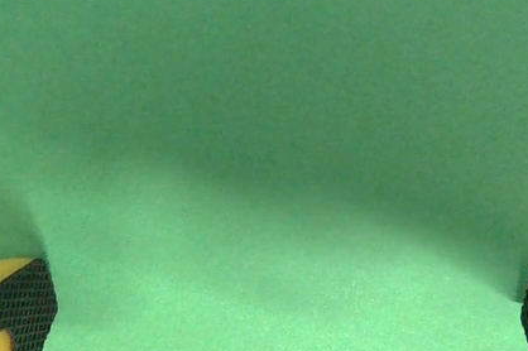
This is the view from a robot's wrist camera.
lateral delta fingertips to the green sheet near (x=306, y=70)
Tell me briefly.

Roughly 0.3cm to the right for the green sheet.

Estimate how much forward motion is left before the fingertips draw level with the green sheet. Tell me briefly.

Roughly 0.9cm ahead of the tips.

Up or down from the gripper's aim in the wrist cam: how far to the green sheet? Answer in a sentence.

It's 4.1cm up.

